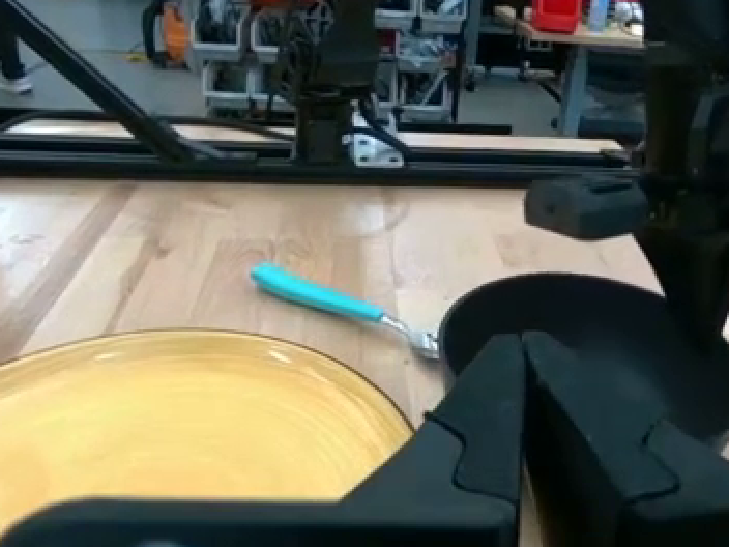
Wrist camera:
Which way along the image's horizontal axis does the plate at (98, 450) need to go to meet the spoon at (338, 303)? Reply with left or right.

right

On screen, must the plate at (98, 450) move down or up to reach the spoon at (338, 303)?

up

Does a forward move of 10 centimeters take the gripper's fingertips past the plate at (98, 450)?

No.

do the fingertips overshoot the spoon at (338, 303) when the gripper goes 50 centimeters forward?

Yes.

